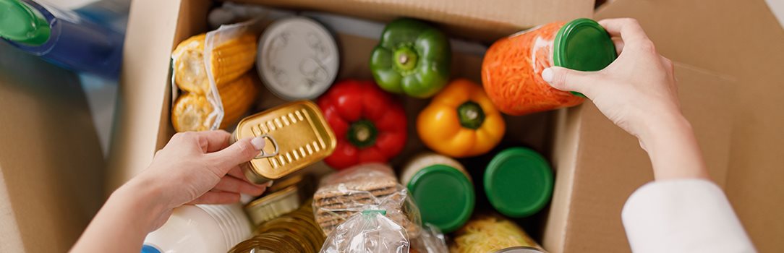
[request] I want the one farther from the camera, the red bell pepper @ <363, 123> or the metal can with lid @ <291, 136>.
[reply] Comparing the metal can with lid @ <291, 136> and the red bell pepper @ <363, 123>, the more distant object is the red bell pepper.
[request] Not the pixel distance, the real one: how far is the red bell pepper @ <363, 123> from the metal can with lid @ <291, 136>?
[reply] Taking depth into account, the red bell pepper @ <363, 123> and the metal can with lid @ <291, 136> are 118 mm apart.
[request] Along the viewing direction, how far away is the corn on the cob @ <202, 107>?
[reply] In this image, the depth of the corn on the cob @ <202, 107> is roughly 603 mm.
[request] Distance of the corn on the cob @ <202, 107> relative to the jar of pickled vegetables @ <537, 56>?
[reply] As the crow flies, the jar of pickled vegetables @ <537, 56> to the corn on the cob @ <202, 107> is 309 mm.
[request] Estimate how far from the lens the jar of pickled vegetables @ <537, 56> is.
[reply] The jar of pickled vegetables @ <537, 56> has a depth from the camera of 541 mm.
